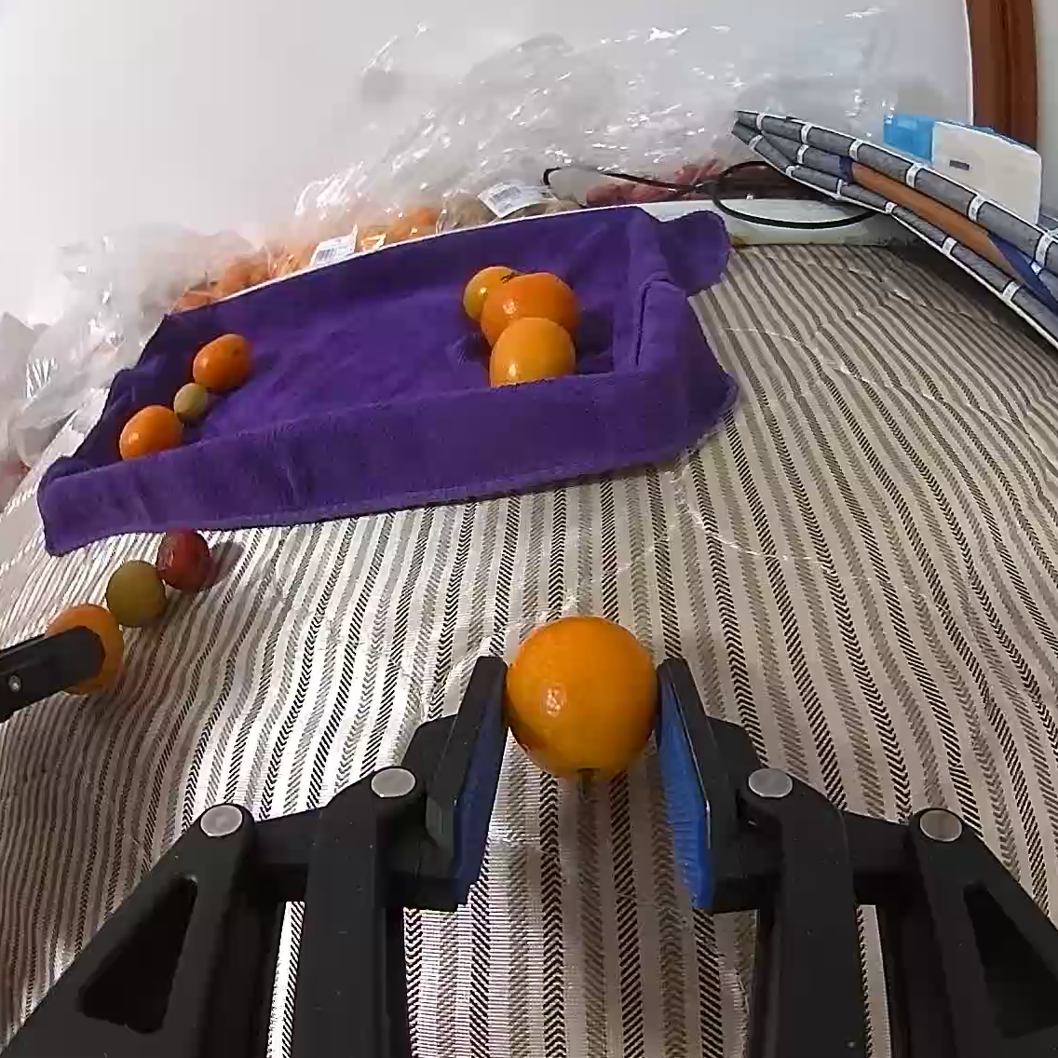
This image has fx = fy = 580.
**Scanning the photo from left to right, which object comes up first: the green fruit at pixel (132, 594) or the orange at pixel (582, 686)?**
the green fruit

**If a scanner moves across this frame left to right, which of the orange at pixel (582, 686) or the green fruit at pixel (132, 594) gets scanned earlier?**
the green fruit

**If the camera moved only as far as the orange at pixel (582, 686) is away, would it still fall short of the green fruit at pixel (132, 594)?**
yes

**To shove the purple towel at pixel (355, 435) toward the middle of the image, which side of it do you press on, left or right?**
left

